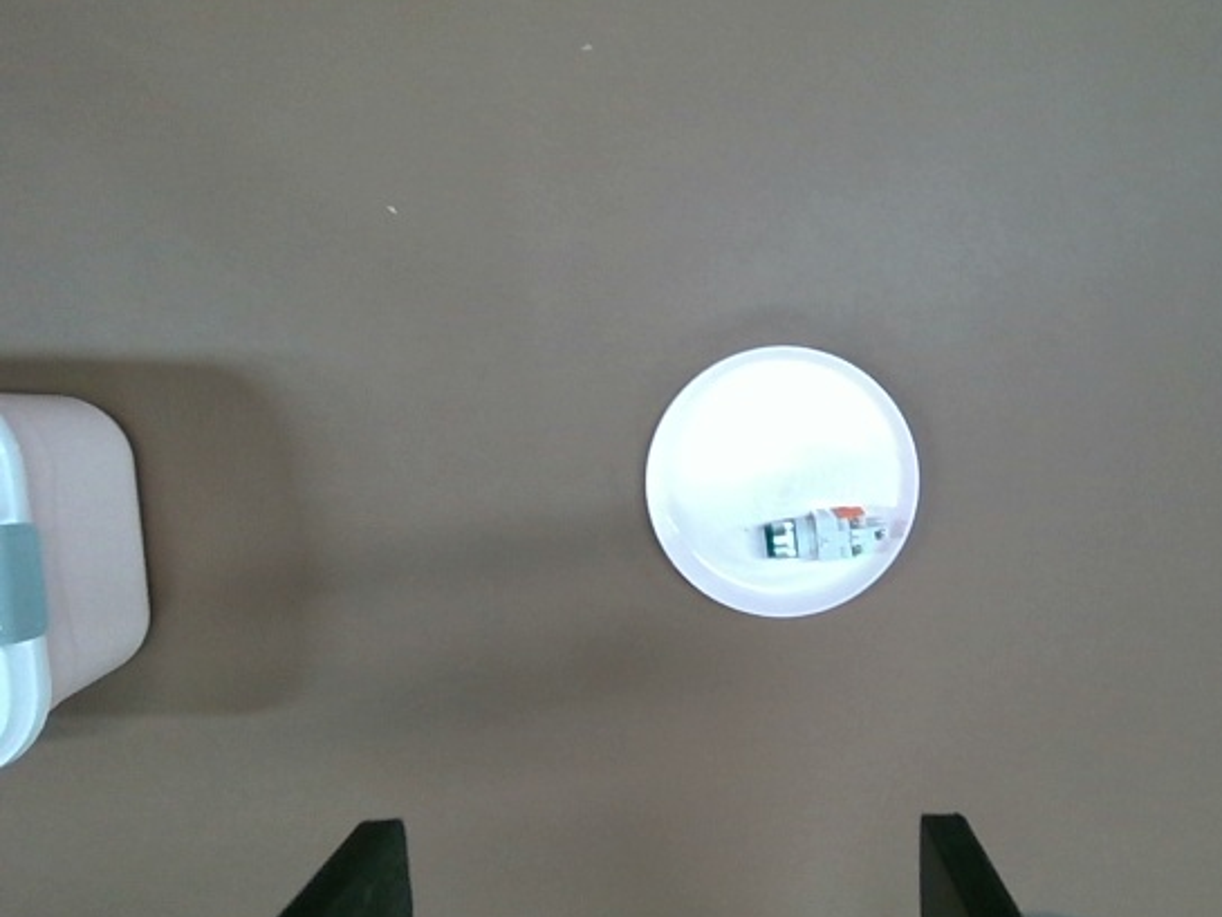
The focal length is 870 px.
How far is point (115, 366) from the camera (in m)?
0.598
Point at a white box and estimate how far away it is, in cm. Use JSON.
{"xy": [72, 548], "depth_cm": 52.5}
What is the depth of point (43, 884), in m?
0.662
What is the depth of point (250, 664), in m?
0.632
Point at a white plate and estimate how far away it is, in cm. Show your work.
Pixel: (785, 433)
Edge pixels: (646, 482), (918, 482)
Size in pixels = 918 - 646 = 272 px
Real size ≈ 18.5 cm
Distance = focal length · real size / size in pixels = 870 · 18.5 / 272 = 59.2 cm
